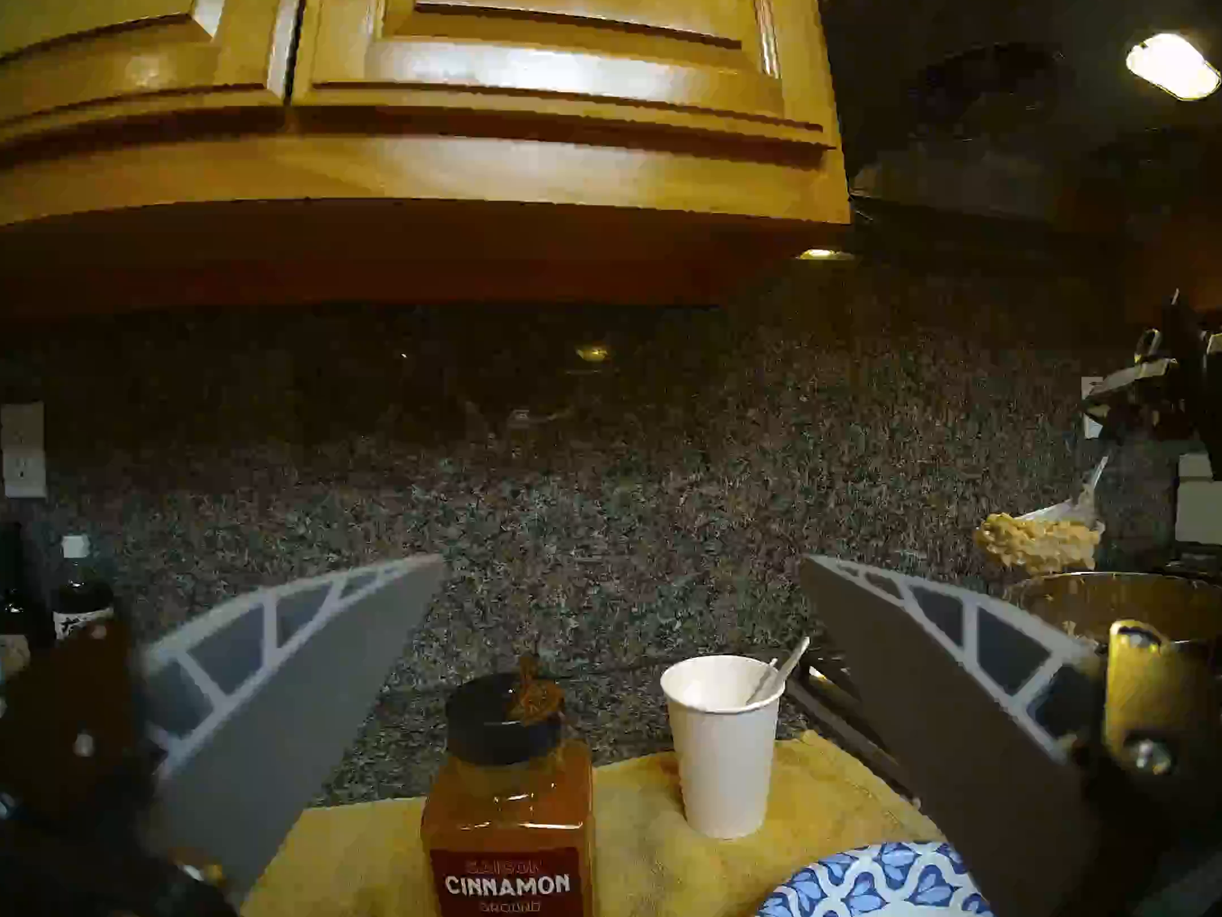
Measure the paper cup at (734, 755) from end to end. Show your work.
Physical span ≈ 12.7 cm
Opposite edges: (716, 655), (749, 833)
Span in pixels = √((749 - 716)² + (833 - 655)²) = 181 px
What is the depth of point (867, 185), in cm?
72.1
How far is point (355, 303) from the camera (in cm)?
61.1
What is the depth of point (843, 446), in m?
0.754
